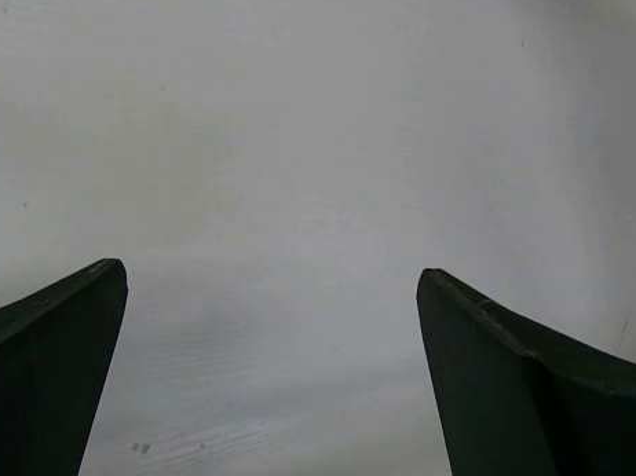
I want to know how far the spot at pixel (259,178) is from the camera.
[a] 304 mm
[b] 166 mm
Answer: a
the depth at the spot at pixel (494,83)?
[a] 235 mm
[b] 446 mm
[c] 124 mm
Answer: b
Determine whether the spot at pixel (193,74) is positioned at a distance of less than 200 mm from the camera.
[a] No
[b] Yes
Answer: a
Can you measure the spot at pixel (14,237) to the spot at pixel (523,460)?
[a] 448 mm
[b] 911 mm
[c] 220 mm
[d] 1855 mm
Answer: c
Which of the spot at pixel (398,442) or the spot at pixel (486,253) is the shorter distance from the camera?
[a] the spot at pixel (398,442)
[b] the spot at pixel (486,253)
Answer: a
